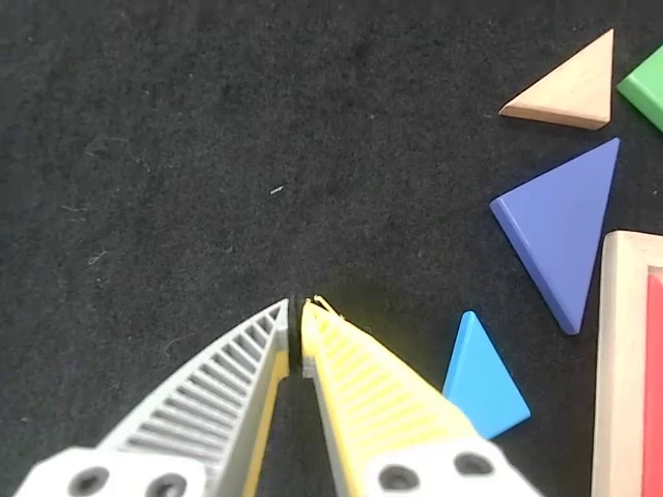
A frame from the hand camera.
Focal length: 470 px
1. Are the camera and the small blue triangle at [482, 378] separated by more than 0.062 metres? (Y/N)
Y.
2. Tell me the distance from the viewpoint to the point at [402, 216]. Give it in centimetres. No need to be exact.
The depth is 16 centimetres.
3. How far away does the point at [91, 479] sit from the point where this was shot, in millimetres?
Depth: 72 millimetres.
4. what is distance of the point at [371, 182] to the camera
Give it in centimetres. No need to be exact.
It's about 16 centimetres away.
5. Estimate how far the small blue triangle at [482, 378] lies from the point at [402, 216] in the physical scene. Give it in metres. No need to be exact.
My estimate is 0.06 metres.
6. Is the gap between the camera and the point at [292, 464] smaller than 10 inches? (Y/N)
Y.
